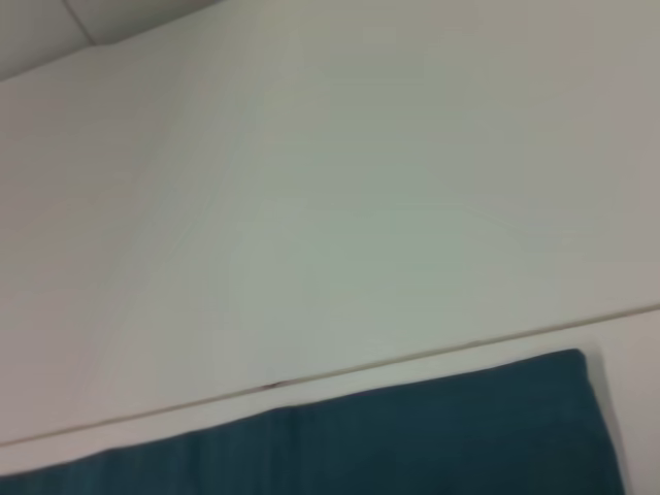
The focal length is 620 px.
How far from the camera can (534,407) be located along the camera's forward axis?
287 millimetres

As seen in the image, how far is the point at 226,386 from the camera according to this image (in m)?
0.365

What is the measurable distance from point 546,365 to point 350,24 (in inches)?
16.64

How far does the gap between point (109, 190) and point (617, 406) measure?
0.454 metres

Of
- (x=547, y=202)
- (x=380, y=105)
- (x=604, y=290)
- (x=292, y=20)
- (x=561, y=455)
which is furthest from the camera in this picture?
(x=292, y=20)

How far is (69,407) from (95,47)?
560 mm

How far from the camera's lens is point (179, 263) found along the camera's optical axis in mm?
458

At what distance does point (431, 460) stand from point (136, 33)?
0.691 metres

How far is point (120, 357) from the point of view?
1.362ft

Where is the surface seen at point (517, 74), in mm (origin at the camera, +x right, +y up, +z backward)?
(132, 128, -460)

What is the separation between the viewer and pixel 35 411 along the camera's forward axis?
41.0 centimetres

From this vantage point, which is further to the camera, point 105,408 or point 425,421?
point 105,408

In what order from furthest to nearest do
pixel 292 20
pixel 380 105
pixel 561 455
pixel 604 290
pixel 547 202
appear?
pixel 292 20 → pixel 380 105 → pixel 547 202 → pixel 604 290 → pixel 561 455

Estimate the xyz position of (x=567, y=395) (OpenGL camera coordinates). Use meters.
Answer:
(0.105, -0.066, -0.286)

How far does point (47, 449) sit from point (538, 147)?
0.358 metres

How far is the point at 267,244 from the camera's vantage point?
43.6 centimetres

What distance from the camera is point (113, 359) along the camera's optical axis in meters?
0.416

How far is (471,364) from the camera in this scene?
31.6 cm

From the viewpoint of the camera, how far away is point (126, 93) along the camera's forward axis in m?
0.689

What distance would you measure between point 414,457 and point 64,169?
48.5 cm

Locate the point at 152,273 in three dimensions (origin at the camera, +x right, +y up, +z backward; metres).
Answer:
(-0.136, -0.017, -0.463)

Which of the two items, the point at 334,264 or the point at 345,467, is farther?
the point at 334,264

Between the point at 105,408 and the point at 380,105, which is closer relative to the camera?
the point at 105,408
